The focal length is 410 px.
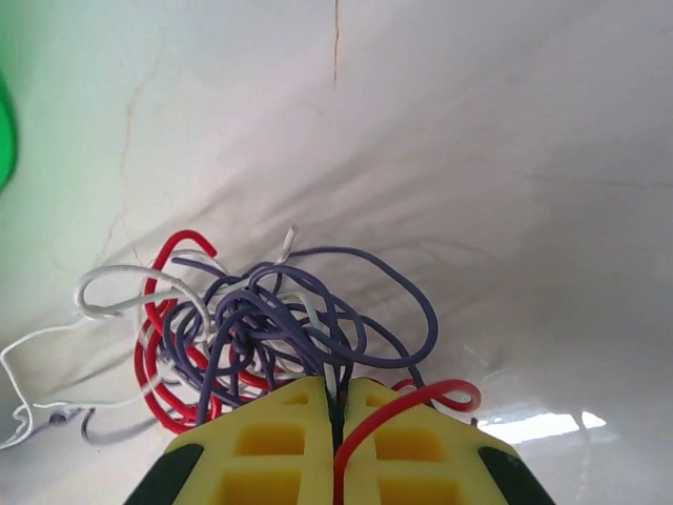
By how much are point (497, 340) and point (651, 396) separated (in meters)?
0.04

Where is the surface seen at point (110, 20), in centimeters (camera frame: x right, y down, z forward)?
(-9.6, -9.9, 17.5)

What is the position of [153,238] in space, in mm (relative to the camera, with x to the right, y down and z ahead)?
(-79, -6, 180)

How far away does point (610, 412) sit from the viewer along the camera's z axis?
10.0cm

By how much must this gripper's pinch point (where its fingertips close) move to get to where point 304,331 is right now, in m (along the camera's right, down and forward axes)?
(-0.008, -0.015, 0.004)

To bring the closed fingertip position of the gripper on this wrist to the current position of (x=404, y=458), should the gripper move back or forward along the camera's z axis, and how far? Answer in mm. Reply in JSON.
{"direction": "back", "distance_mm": 22}

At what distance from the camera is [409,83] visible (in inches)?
4.50

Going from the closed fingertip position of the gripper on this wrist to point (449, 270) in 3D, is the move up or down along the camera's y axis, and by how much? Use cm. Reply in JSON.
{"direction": "up", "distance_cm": 2.8}

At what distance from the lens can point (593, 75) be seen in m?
0.09

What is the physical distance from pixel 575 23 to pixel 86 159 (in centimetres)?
20.3

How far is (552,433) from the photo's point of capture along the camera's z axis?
10.7 centimetres

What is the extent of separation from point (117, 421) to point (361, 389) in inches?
7.39

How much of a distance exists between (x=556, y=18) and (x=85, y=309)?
0.751 ft

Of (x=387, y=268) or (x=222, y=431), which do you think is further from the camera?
(x=387, y=268)

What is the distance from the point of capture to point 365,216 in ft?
0.41

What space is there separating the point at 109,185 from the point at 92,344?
8.8 cm

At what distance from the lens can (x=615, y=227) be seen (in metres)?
0.10

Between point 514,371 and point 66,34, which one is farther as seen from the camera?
point 66,34

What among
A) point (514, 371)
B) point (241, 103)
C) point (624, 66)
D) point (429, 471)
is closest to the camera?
point (429, 471)

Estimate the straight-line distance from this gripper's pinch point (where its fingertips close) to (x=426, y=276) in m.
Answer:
0.04

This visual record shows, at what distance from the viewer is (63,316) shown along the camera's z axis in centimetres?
23.0

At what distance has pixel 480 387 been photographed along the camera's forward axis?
116mm

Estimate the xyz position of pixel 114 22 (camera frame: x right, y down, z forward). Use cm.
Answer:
(-9.4, -9.8, 17.4)

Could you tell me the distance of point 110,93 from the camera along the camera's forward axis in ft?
0.60

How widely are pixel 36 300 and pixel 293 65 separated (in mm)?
218

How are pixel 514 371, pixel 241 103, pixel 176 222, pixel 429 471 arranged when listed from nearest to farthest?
1. pixel 429 471
2. pixel 514 371
3. pixel 241 103
4. pixel 176 222
